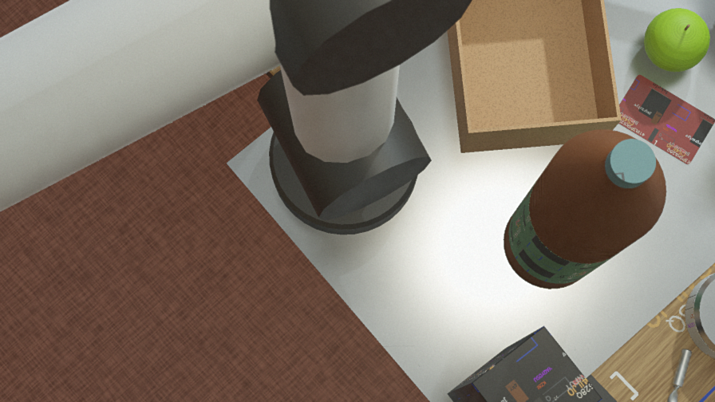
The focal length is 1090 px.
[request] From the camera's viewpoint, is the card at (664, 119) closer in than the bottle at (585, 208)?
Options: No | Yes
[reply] No
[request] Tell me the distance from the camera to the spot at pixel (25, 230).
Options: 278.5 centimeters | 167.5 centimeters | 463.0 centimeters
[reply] 167.5 centimeters
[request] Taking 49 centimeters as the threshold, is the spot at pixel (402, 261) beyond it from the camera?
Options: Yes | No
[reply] Yes
